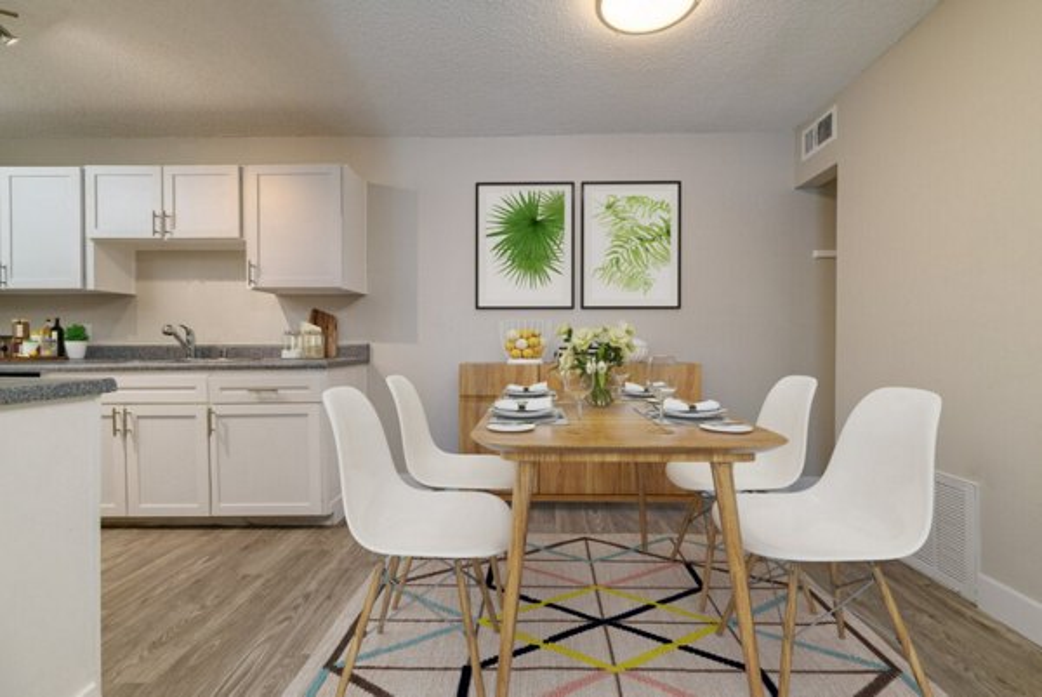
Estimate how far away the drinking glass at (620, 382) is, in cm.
225.6
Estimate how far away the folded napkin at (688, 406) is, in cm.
186.0
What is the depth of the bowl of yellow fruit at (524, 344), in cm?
354.1
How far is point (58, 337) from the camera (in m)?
3.69
